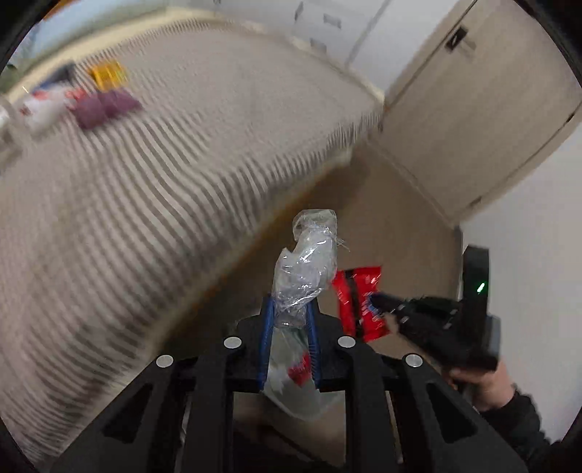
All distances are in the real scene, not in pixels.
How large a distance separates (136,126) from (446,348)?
429 millimetres

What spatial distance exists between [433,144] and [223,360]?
1427mm

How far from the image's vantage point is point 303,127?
32.9 centimetres

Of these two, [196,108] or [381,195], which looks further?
[381,195]

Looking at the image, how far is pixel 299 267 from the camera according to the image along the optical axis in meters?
0.145

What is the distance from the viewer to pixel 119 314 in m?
0.154

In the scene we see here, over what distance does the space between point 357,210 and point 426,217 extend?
1.856ft

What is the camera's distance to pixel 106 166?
179 millimetres

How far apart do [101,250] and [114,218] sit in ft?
0.110

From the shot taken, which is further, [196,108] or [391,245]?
[391,245]

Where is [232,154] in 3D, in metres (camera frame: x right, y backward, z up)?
(-0.067, -0.249, 0.109)

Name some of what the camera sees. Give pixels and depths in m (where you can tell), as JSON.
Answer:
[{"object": "pale door", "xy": [474, 109]}, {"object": "yellow packet", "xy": [110, 74]}, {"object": "crumpled clear plastic bag", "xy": [308, 261]}, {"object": "red snack wrapper", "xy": [359, 302], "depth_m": 0.262}, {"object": "dark sleeve", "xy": [515, 418]}, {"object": "purple packet", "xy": [106, 105]}]

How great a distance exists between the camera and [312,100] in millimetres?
389

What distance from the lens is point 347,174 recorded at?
40.88 inches

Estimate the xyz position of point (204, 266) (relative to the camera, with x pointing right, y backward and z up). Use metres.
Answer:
(-0.097, -0.249, -0.025)

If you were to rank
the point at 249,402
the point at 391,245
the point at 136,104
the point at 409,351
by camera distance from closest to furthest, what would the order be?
the point at 136,104 < the point at 249,402 < the point at 409,351 < the point at 391,245

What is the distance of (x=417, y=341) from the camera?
170 millimetres

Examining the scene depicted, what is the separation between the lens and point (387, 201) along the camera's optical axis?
1061 mm
